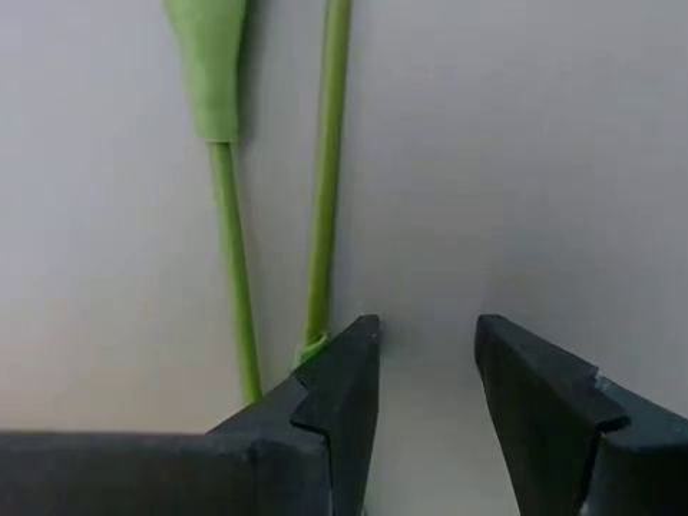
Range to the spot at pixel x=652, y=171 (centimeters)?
8.6
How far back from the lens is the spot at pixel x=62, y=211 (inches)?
4.2
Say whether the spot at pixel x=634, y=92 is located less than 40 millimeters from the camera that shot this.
No
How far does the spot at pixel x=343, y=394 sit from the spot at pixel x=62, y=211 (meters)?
0.079
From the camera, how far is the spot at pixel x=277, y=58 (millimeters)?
93
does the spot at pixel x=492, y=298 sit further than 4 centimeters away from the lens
Yes
